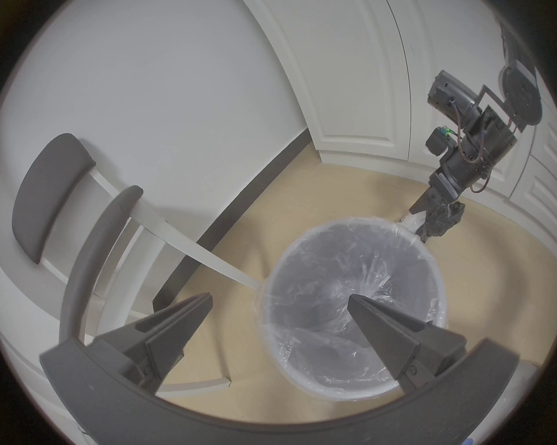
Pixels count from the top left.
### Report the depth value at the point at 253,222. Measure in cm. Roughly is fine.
roughly 68 centimeters

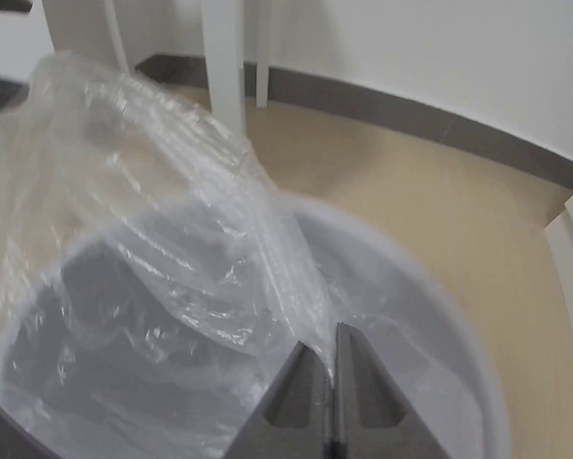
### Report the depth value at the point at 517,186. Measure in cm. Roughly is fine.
roughly 48 centimeters

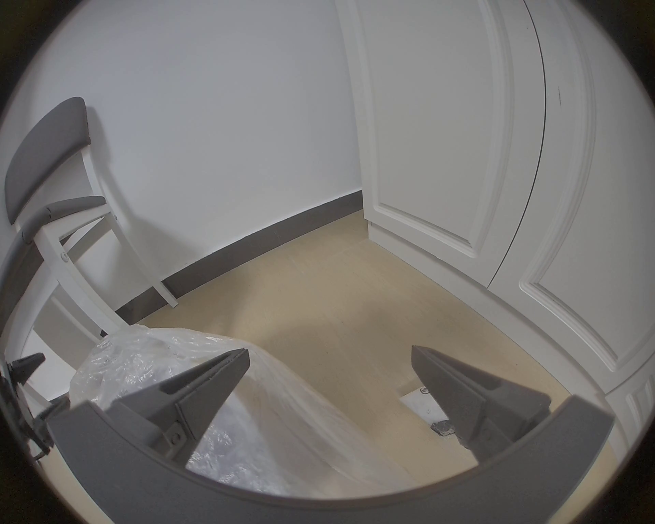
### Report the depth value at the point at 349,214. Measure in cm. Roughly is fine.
roughly 79 centimeters

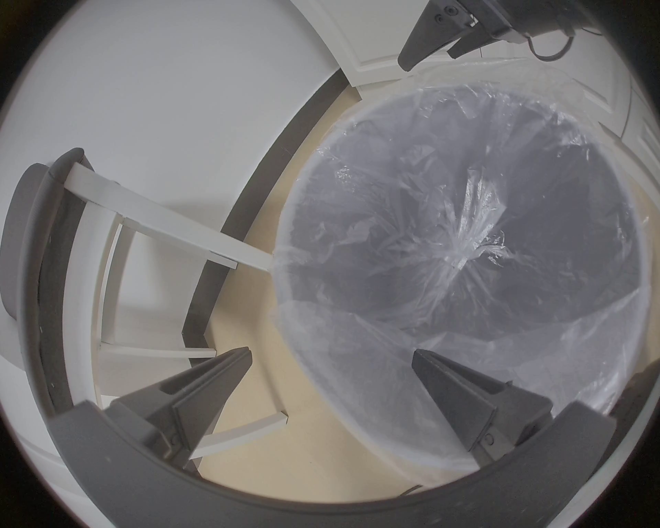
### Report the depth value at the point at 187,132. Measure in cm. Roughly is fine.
roughly 34 centimeters

